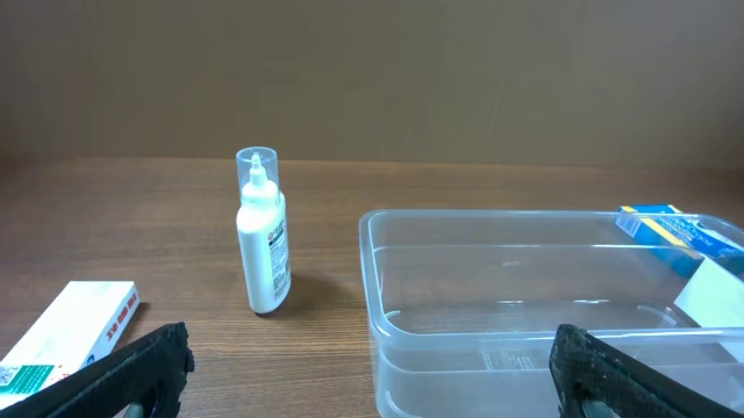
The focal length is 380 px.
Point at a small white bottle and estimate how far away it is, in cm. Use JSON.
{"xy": [262, 214], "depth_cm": 28.6}
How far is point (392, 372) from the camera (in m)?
0.222
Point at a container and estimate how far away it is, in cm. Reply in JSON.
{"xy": [484, 276], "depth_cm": 33.8}
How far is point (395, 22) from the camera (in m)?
0.522
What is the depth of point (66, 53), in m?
0.516
